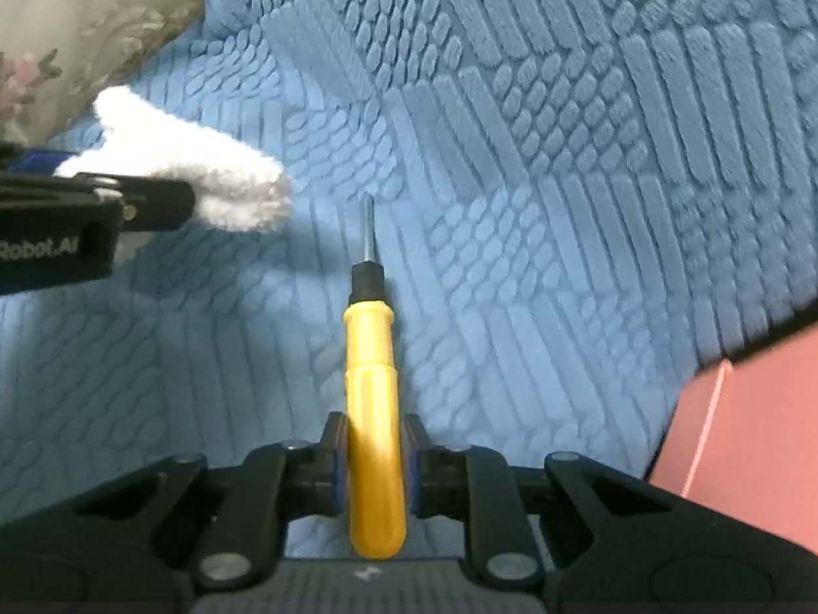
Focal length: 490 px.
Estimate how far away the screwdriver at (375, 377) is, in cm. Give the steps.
True span ≈ 1.7 cm
Opposite edges: (344, 379), (398, 376)
Apparent span = √((398 − 344)² + (379 − 376)²) = 54 px
Distance = focal length × true span ÷ apparent span = 490 × 1.7 ÷ 54 = 15.4 cm
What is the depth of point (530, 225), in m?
0.23
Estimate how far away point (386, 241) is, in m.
0.23
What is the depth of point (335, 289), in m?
0.22
